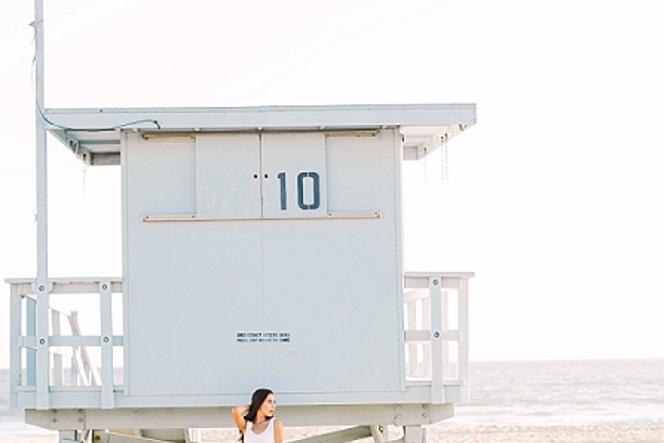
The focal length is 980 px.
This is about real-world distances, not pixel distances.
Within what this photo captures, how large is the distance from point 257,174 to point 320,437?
12.0 ft

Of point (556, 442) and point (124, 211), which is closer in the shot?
point (124, 211)

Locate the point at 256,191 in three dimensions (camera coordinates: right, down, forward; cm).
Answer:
(-66, -27, 857)

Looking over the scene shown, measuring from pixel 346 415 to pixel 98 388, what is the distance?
2.22m

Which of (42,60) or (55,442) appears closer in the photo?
(42,60)

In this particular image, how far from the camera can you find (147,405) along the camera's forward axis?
27.3 feet

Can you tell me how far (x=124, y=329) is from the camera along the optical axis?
8293mm

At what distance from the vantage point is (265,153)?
340 inches

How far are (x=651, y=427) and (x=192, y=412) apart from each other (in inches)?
794

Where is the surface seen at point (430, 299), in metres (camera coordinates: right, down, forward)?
(0.86, 0.69, 8.72)

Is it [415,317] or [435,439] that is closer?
[415,317]

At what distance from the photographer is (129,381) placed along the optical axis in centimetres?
831

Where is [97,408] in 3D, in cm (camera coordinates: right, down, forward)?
(-206, 164, 843)

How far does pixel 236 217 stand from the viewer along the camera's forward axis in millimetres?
8493

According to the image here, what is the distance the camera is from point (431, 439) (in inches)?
883

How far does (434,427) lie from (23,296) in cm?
1911

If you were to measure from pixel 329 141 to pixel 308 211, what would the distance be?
0.66m

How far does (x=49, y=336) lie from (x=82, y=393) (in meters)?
0.58

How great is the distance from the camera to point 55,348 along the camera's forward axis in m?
8.64

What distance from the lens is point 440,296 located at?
8.61m

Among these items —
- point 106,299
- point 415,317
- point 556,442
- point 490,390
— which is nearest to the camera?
point 106,299

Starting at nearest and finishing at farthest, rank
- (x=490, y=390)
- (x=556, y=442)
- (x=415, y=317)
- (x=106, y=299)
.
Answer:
(x=106, y=299) < (x=415, y=317) < (x=556, y=442) < (x=490, y=390)

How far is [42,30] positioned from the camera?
27.5ft
